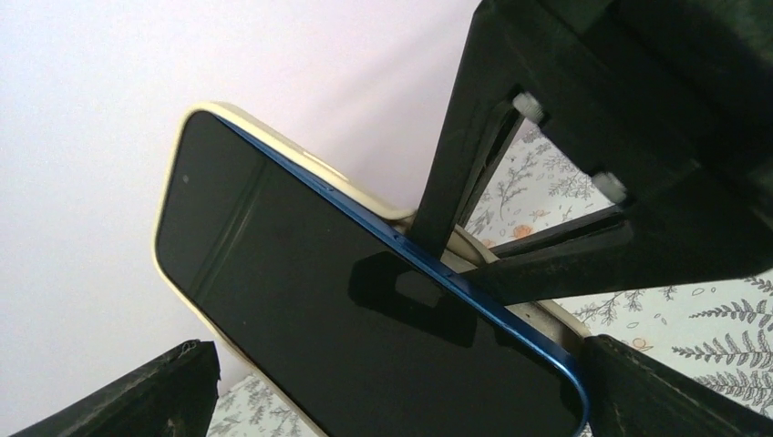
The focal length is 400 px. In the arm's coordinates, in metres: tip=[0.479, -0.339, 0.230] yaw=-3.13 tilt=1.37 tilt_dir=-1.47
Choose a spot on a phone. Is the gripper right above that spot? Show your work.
Phone: pixel (387, 350)
Going straight down, the gripper lands at: (428, 400)
Offset right in the image: about -0.008 m
Offset up in the image: about 0.012 m
Image right, in the arm's axes = (cos(yaw), sin(yaw)) = (cos(-3.13), sin(-3.13)) = (-1.000, -0.012)
Image up, in the arm's axes = (-sin(yaw), cos(yaw)) = (0.012, -1.000)
Move = offset right * image right + offset up * image up = -0.008 * (-1.000, -0.012) + 0.012 * (0.012, -1.000) = (0.008, -0.012) m
Target = tip + move = (0.479, -0.339) + (0.008, -0.012) = (0.487, -0.351) m
Length of the move = sqrt(0.008^2 + (-0.012)^2) = 0.014 m
Lined up (within 0.02 m)? 0.014 < 0.02, so yes
